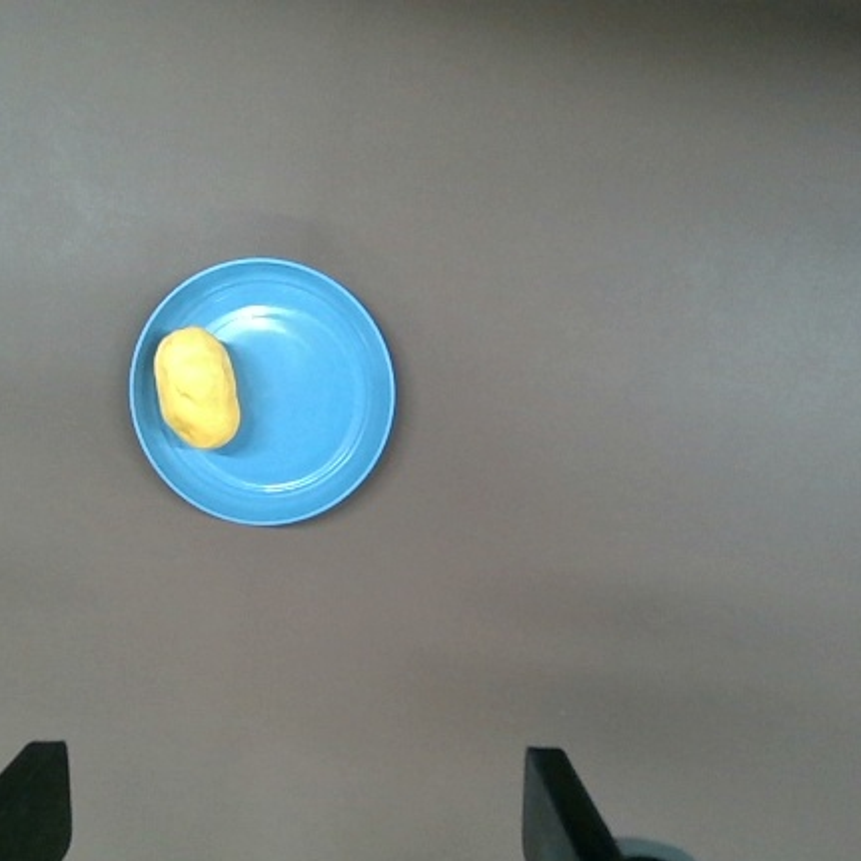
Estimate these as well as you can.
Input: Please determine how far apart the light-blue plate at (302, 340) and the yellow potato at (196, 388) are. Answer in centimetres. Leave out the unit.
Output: 9.3
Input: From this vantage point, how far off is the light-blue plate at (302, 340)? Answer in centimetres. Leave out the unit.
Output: 58.9
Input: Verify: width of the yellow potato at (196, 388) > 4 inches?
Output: no
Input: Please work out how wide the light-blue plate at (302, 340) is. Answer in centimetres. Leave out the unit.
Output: 19.9
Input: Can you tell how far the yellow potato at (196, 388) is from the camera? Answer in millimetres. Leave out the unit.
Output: 548
